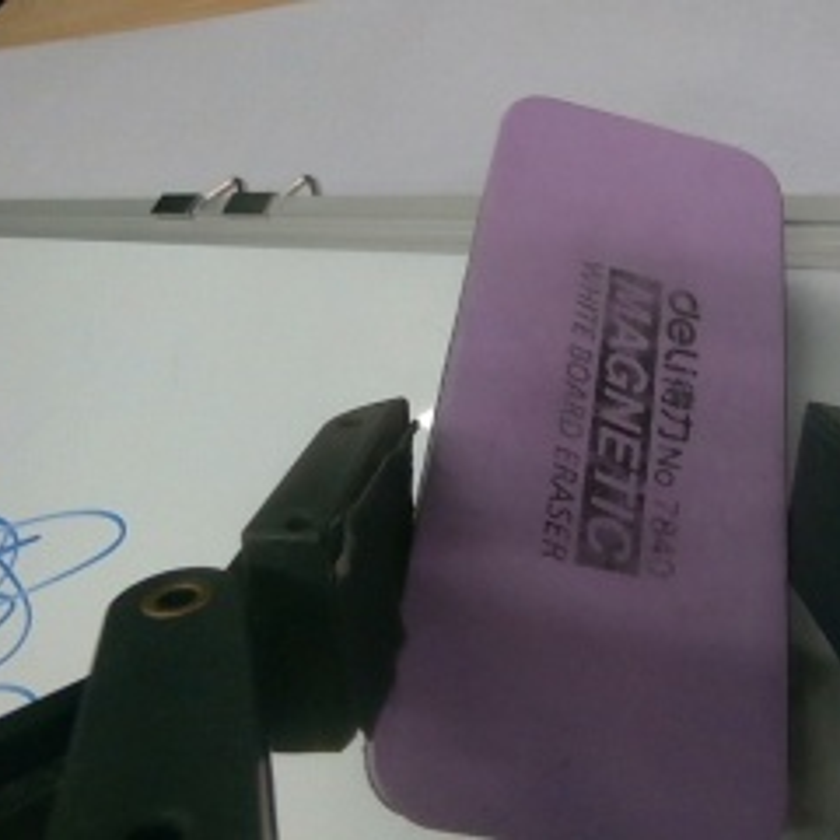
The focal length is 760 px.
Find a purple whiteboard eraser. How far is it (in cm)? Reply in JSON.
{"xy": [582, 722], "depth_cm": 8.3}
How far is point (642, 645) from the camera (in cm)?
8.7
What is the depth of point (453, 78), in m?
0.240
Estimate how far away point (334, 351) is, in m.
0.189
